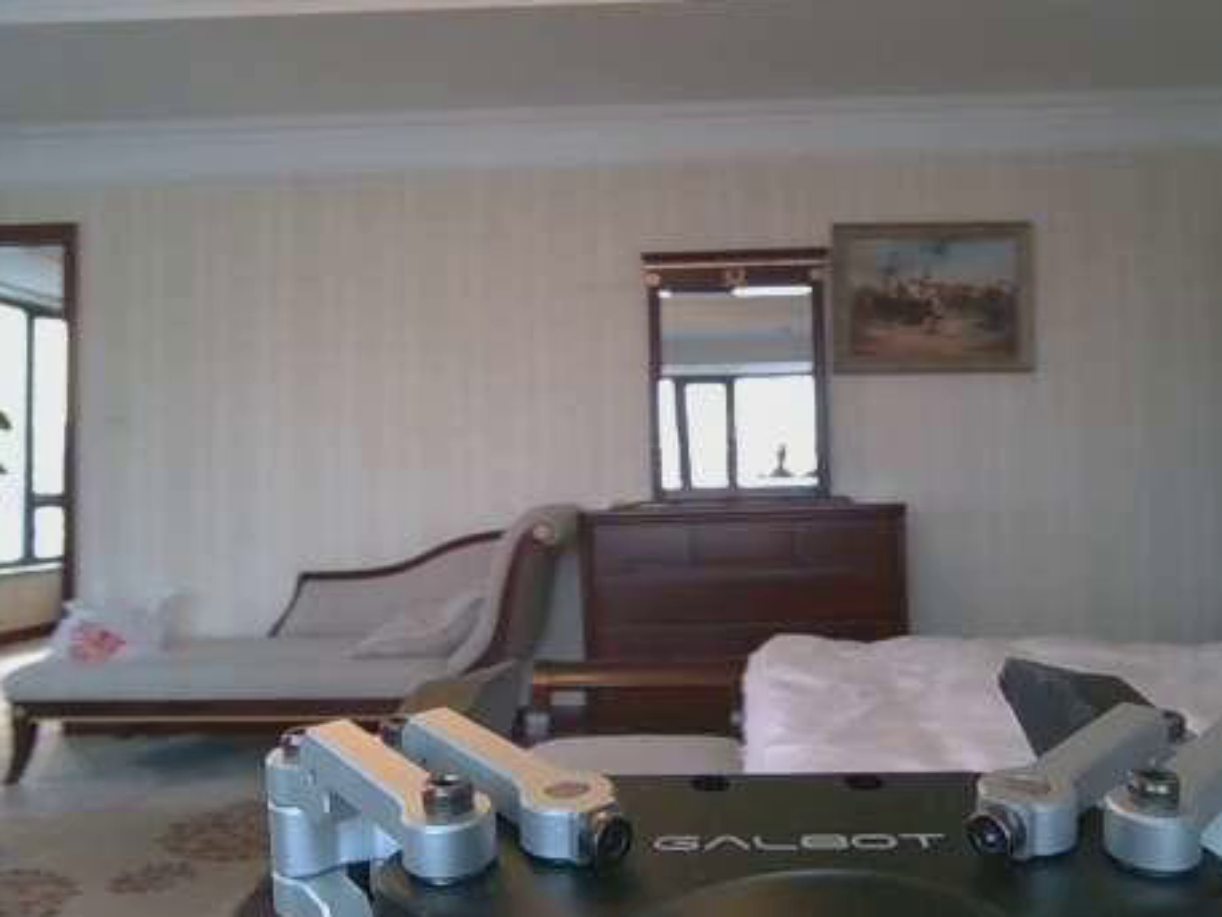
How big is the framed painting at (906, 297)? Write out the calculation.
Actual size ≈ 77.7 cm
Edge pixels: (834, 297), (1033, 297)
Apparent size = 1033 - 834 = 199 px
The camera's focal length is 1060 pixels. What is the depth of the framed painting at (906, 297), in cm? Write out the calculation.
Distance from the camera = focal length × actual size / apparent size = 1060 × 77.7 / 199 = 413.9 cm
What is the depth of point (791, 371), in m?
4.08
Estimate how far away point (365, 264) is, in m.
4.09
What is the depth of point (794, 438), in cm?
407.3
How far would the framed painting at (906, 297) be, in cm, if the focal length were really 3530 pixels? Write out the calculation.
Distance from the camera = focal length × actual size / apparent size = 3530 × 77.7 / 199 = 1378.3 cm
